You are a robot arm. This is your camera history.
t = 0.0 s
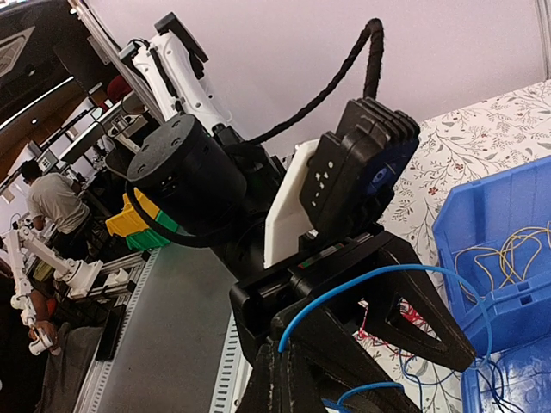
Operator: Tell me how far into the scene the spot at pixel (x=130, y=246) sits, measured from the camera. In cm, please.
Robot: The z-distance from the camera to the spot at pixel (x=130, y=246) is 83.2 centimeters.
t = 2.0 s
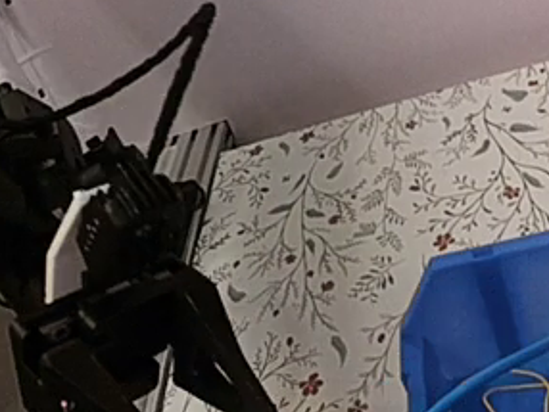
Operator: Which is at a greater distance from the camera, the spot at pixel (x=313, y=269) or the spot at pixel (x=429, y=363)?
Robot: Seen from the camera, of the spot at pixel (x=313, y=269) and the spot at pixel (x=429, y=363) the further one is the spot at pixel (x=313, y=269).
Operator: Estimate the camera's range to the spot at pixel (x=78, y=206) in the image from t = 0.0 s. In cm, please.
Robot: Seen from the camera, the spot at pixel (x=78, y=206) in the image from t = 0.0 s lies at a depth of 235.5 centimeters.
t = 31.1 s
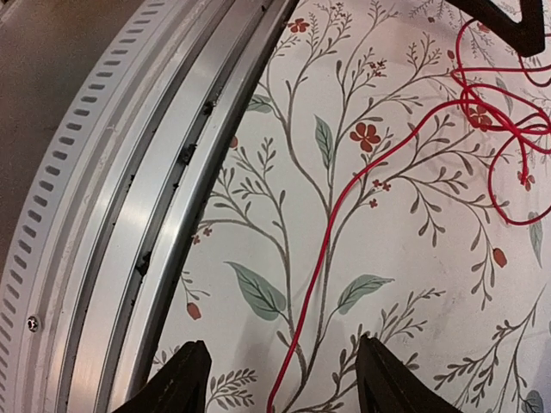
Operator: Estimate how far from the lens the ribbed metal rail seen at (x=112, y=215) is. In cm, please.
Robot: The camera is separated from the ribbed metal rail seen at (x=112, y=215) by 14.4 centimeters.
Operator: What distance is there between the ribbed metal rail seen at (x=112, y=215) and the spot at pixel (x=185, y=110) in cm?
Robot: Going straight from the ribbed metal rail seen at (x=112, y=215) to the spot at pixel (x=185, y=110) covers 7.2 centimeters.
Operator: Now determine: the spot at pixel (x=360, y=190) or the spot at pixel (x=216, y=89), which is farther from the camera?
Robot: In terms of distance to the camera, between the spot at pixel (x=360, y=190) and the spot at pixel (x=216, y=89) the larger belongs to the spot at pixel (x=216, y=89).
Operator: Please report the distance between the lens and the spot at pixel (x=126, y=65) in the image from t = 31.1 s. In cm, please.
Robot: Seen from the camera, the spot at pixel (x=126, y=65) in the image from t = 31.1 s lies at a depth of 17.4 centimeters.
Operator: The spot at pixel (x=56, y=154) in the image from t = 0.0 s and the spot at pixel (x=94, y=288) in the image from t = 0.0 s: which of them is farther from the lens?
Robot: Ranking the spot at pixel (x=56, y=154) in the image from t = 0.0 s and the spot at pixel (x=94, y=288) in the image from t = 0.0 s by depth, the farther comes out as the spot at pixel (x=56, y=154) in the image from t = 0.0 s.
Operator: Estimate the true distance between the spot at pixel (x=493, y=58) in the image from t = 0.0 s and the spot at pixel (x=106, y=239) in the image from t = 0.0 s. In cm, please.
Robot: Measured in 3D, the distance from the spot at pixel (x=493, y=58) in the image from t = 0.0 s to the spot at pixel (x=106, y=239) in the image from t = 0.0 s is 361.8 centimeters.
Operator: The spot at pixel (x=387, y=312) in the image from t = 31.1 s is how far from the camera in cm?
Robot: The range from the camera to the spot at pixel (x=387, y=312) in the image from t = 31.1 s is 12.0 centimeters.
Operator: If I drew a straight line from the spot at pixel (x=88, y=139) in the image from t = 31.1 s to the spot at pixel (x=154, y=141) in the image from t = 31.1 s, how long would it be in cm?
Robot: The Euclidean distance from the spot at pixel (x=88, y=139) in the image from t = 31.1 s to the spot at pixel (x=154, y=141) in the image from t = 31.1 s measures 5.3 centimeters.
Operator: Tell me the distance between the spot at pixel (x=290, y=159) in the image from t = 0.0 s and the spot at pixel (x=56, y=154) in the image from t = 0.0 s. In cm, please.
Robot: The segment joining the spot at pixel (x=290, y=159) in the image from t = 0.0 s and the spot at pixel (x=56, y=154) in the image from t = 0.0 s has a length of 361.6 centimeters.
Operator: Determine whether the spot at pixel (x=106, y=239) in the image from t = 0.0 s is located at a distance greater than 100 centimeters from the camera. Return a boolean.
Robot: true
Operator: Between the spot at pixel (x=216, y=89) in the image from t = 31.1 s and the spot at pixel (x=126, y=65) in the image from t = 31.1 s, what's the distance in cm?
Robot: In the real scene, the spot at pixel (x=216, y=89) in the image from t = 31.1 s and the spot at pixel (x=126, y=65) in the image from t = 31.1 s are separated by 8.0 centimeters, point to point.
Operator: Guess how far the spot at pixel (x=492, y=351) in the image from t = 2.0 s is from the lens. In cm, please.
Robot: The spot at pixel (x=492, y=351) in the image from t = 2.0 s sits 40.7 centimeters from the camera.
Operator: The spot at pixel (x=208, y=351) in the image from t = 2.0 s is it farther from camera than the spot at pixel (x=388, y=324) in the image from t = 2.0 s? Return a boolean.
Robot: false
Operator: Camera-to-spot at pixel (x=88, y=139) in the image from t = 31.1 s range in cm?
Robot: From where the picture was taken, the spot at pixel (x=88, y=139) in the image from t = 31.1 s is about 15.9 centimeters away.
